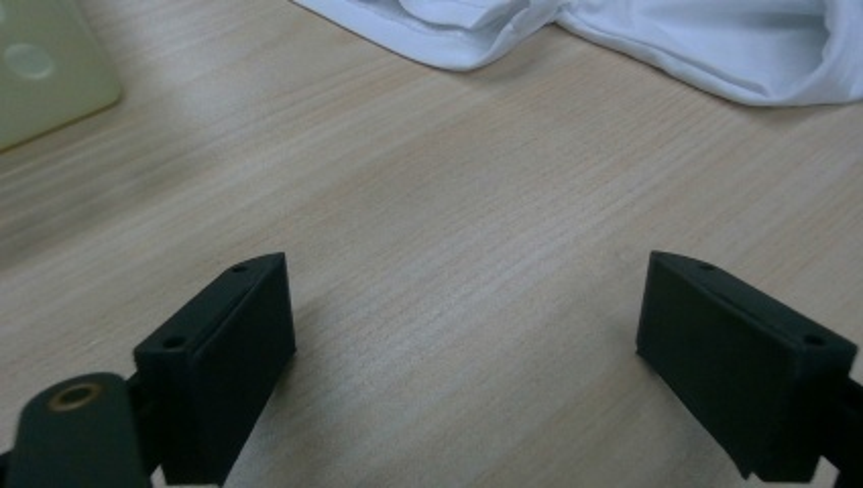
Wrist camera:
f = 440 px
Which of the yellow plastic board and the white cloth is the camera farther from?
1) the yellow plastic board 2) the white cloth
2
